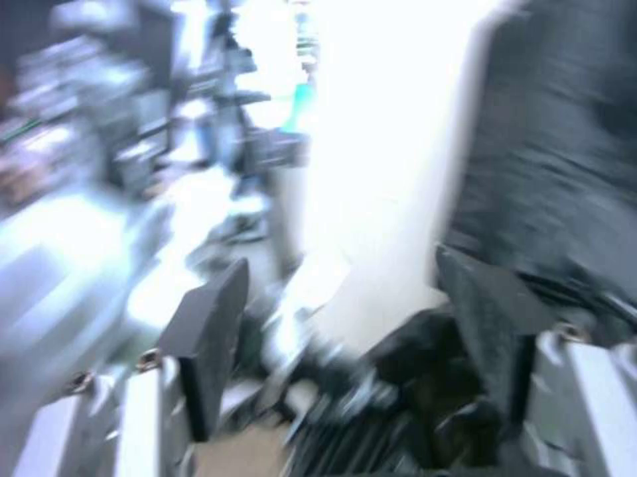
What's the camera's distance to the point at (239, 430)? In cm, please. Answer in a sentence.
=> It's roughly 79.1 cm from the lens.
